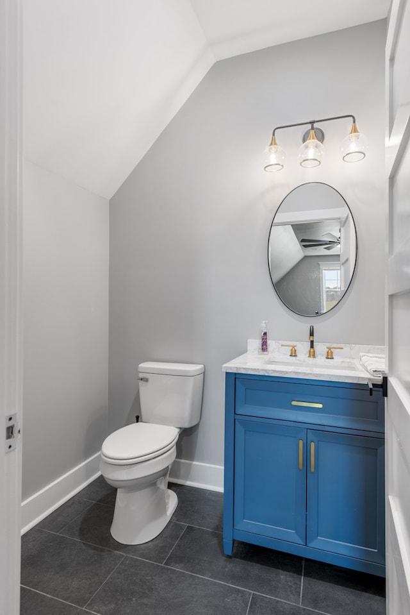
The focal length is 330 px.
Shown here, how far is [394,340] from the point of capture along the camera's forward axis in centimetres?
85

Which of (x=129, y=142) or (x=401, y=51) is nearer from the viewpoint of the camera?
(x=401, y=51)

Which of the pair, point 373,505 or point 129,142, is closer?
point 373,505

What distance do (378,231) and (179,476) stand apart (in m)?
2.00

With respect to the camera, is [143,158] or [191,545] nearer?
[191,545]

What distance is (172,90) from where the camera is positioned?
2.12 metres

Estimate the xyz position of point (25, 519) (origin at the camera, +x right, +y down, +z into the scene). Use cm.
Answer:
(-97, 115, 180)

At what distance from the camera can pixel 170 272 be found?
233 cm

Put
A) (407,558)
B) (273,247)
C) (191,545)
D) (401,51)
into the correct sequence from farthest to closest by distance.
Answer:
(273,247) > (191,545) > (401,51) > (407,558)

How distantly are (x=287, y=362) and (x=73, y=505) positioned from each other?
1555 millimetres

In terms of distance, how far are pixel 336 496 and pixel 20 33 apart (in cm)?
185

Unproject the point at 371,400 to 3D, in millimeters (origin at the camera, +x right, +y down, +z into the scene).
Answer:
(708, 396, 1413)

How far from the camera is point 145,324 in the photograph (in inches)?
94.7

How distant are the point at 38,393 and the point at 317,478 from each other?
1535 mm

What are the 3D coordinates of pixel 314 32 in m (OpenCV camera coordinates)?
(0.64, -1.61, 1.95)

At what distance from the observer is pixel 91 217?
232 cm

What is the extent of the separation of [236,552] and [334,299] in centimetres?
143

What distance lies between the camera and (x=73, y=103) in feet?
5.69

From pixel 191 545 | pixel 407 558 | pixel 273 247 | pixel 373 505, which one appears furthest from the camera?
pixel 273 247

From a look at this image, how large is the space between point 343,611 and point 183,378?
4.24 ft

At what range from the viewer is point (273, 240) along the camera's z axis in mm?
2064

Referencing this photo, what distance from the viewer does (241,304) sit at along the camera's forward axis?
2146 millimetres

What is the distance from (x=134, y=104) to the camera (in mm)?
2014
